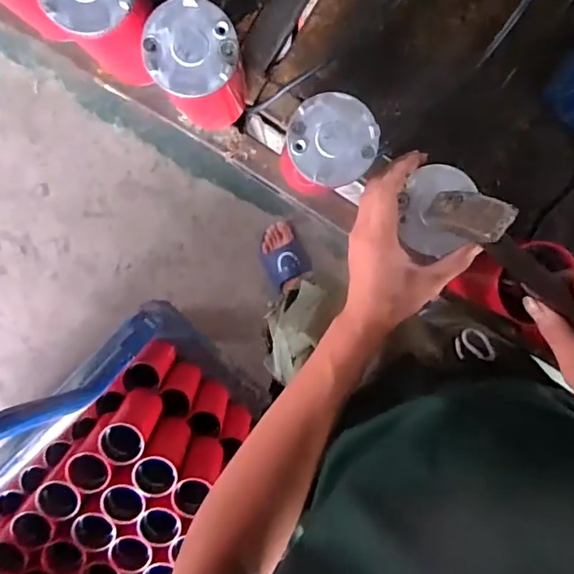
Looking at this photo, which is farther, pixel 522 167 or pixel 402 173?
pixel 522 167

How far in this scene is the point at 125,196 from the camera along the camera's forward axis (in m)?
1.389

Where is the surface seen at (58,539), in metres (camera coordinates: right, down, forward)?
(-0.422, 0.465, 0.957)

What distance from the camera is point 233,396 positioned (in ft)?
3.894

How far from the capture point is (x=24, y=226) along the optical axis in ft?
4.591

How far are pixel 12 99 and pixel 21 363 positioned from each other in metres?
0.740

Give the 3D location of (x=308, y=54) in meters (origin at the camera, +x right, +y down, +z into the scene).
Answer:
(0.024, -0.264, 0.554)

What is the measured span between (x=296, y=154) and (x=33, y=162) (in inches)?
48.00

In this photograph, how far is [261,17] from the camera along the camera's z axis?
0.546 meters

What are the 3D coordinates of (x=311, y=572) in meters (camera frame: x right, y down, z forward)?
(0.015, 0.170, 0.305)

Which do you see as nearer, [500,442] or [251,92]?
[500,442]

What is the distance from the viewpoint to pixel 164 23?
389mm

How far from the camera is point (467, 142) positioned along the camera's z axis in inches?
22.47

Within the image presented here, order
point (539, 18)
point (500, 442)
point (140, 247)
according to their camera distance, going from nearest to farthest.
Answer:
point (500, 442) < point (539, 18) < point (140, 247)

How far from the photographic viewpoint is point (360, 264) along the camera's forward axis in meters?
0.439

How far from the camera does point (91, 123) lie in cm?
133.8

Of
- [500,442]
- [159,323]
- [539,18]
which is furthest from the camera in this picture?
[159,323]

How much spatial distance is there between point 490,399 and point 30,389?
1446 mm

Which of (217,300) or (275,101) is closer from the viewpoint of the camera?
(275,101)

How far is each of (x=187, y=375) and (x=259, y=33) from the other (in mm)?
789

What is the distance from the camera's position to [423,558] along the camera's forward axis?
0.304 metres

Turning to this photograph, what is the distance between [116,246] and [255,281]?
0.407m

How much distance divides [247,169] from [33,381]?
122.0 cm
